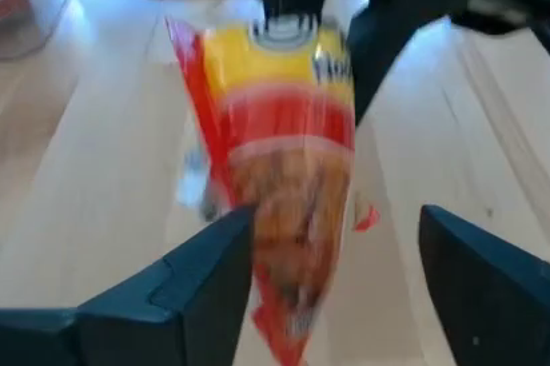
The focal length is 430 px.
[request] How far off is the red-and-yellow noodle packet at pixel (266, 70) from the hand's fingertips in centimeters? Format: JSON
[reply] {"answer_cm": 5.0}
